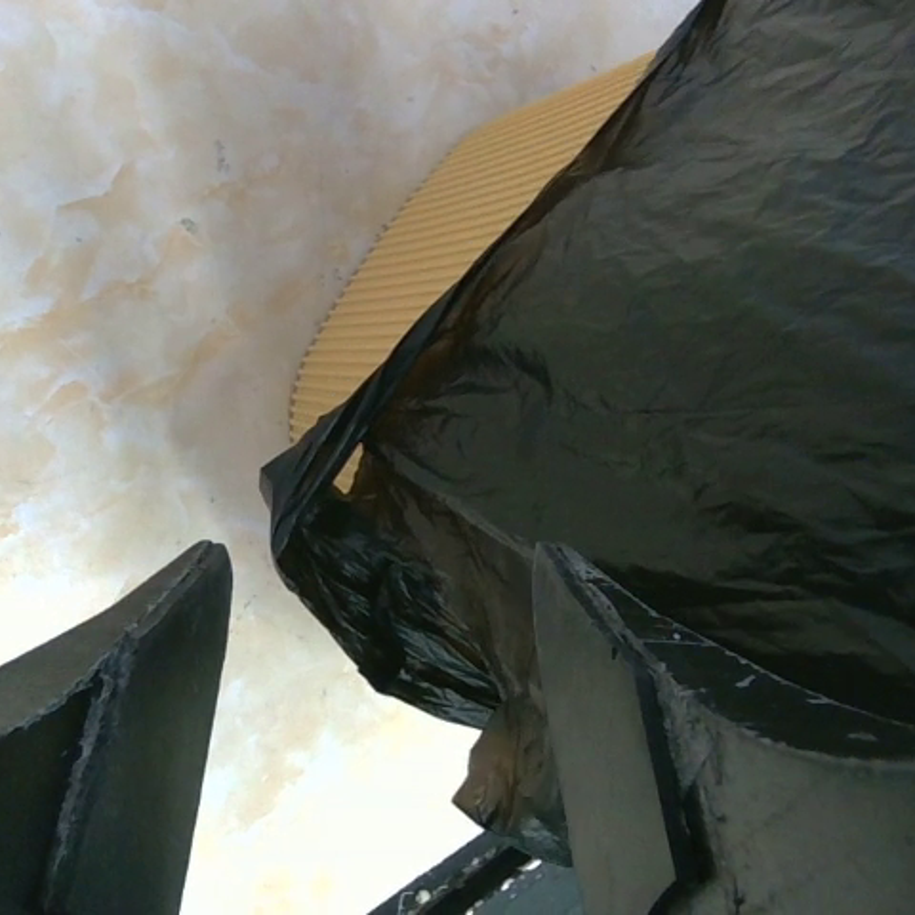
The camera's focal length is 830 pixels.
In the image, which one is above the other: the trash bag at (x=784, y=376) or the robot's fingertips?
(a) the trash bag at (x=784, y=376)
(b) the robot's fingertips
a
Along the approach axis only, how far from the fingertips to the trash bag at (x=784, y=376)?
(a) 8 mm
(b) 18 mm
b
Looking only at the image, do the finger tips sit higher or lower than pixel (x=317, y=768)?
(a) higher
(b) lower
a
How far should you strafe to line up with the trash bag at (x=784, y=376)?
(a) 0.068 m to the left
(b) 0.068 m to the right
b
